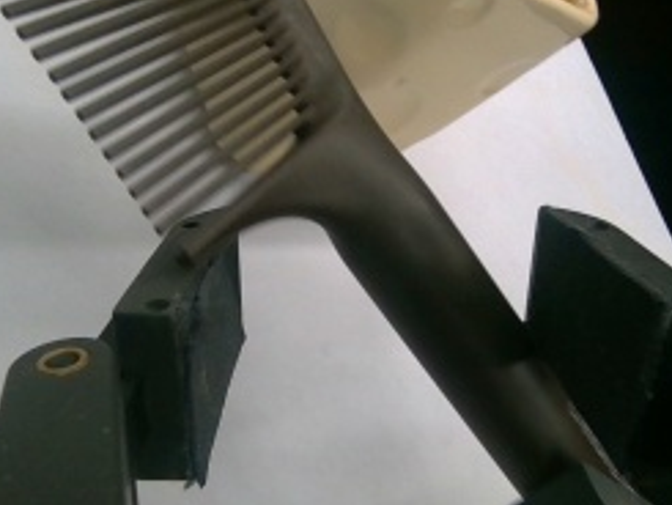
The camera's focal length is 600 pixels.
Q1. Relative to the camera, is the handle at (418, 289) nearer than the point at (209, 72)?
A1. Nope

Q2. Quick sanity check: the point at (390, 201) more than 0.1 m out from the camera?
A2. Nope

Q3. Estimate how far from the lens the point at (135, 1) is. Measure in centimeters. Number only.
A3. 8.1

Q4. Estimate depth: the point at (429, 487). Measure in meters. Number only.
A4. 0.216

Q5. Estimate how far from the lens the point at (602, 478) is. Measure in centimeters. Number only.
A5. 8.2

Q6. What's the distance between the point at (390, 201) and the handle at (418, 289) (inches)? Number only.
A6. 1.0

